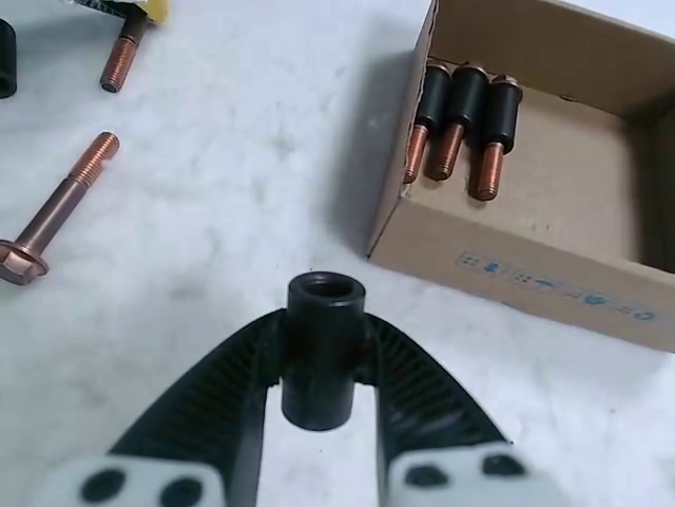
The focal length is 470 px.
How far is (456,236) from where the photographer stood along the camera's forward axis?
0.177m

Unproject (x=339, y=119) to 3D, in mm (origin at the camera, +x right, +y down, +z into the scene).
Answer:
(-4, -69, 246)

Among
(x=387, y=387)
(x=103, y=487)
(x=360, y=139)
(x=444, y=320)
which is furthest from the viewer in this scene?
(x=360, y=139)

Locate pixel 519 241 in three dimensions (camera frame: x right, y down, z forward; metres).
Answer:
(0.062, -0.005, 0.171)

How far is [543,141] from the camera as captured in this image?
0.262m

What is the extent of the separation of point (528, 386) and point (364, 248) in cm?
9.0

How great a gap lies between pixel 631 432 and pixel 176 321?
191mm

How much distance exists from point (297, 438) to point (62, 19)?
9.45 inches

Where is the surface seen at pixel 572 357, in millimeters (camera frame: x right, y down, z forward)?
(99, 45, 210)

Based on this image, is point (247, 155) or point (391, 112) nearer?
point (247, 155)

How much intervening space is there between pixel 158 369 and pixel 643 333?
7.91 inches

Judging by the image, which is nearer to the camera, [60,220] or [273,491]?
[273,491]

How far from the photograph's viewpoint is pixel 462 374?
19.7 cm

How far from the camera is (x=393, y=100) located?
259 millimetres

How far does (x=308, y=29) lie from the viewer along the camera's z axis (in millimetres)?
274

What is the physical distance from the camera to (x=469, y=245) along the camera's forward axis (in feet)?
0.593

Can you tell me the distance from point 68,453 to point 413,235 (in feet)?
0.465

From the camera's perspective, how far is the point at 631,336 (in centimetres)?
21.2

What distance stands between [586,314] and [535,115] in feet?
0.402

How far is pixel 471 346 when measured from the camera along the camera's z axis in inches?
7.99

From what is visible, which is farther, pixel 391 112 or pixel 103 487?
pixel 391 112

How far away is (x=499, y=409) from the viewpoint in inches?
7.57

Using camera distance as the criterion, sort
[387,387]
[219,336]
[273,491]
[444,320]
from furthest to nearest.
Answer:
[444,320], [219,336], [273,491], [387,387]
